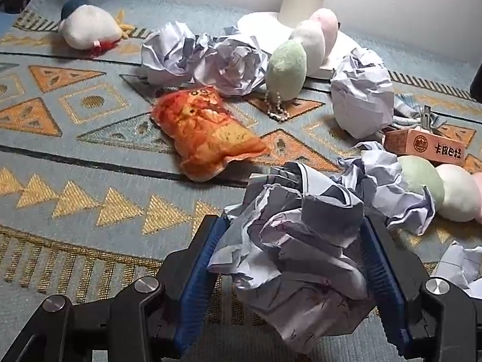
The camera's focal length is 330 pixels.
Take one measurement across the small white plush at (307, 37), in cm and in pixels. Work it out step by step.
True size ~ 4.1 cm
Edge pixels: (300, 23), (321, 65)
Size in pixels = sqrt((321 - 300)**2 + (65 - 23)**2) = 47 px
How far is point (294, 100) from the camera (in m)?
0.281
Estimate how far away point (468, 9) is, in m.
0.448
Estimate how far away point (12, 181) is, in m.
0.138
